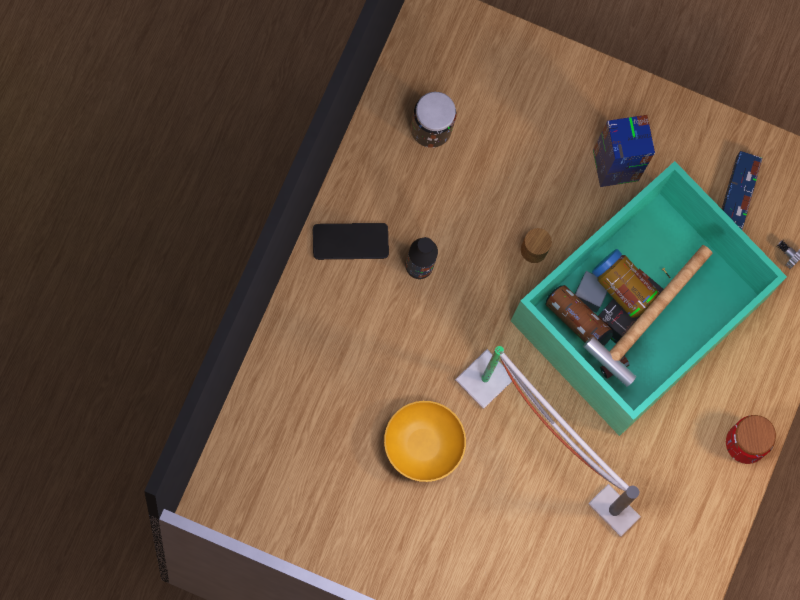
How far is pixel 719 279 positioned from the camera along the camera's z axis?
4.89 meters

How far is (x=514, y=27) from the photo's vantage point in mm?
4985

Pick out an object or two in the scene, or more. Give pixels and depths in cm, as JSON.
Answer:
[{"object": "jar", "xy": [625, 283], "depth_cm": 472.4}]

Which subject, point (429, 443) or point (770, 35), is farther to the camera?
point (770, 35)

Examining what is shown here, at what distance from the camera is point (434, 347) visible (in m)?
4.83

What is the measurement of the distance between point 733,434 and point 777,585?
803 millimetres

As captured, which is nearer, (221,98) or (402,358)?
(402,358)

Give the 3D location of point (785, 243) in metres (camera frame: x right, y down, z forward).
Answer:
(0.739, -0.108, 4.894)

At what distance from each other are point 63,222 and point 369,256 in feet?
3.12

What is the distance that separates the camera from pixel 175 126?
18.329 ft

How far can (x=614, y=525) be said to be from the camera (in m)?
4.76

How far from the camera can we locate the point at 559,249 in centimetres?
488.8

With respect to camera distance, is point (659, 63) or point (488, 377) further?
point (659, 63)

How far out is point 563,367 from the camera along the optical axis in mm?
4781

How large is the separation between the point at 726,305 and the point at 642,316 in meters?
0.25

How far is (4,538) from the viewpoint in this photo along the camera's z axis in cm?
535.6

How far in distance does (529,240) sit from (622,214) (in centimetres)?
19.3

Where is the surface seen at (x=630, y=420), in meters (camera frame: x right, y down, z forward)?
(0.422, 0.220, 4.669)
